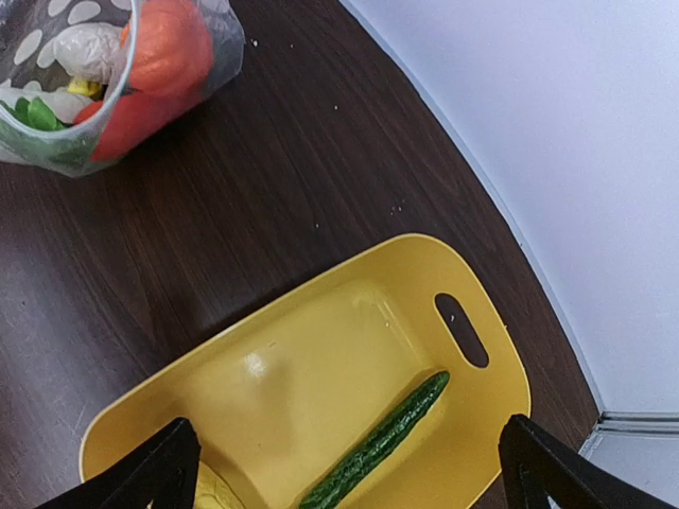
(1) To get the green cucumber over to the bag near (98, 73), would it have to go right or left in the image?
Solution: left
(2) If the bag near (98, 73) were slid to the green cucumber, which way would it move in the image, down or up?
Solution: down
